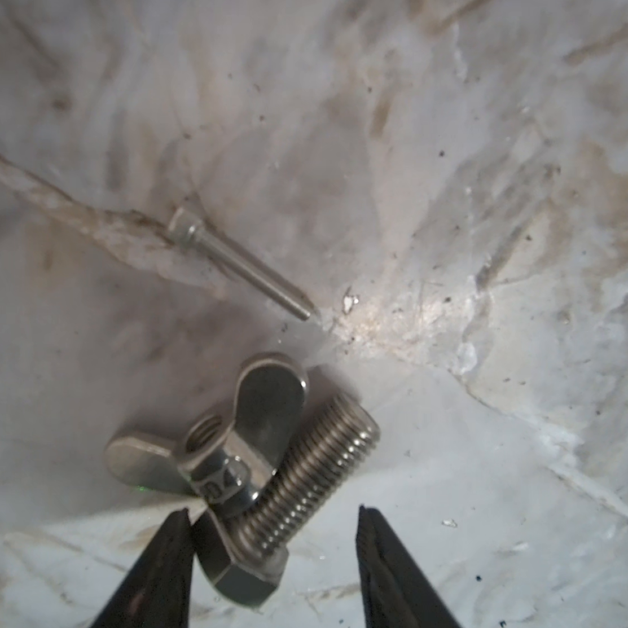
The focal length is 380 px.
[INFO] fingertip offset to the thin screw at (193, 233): 2 cm to the left, 7 cm up, 2 cm forward
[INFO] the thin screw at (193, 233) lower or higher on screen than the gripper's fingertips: higher
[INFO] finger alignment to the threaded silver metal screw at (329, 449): 1 cm to the right, 2 cm up
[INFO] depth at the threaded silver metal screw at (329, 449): 9 cm
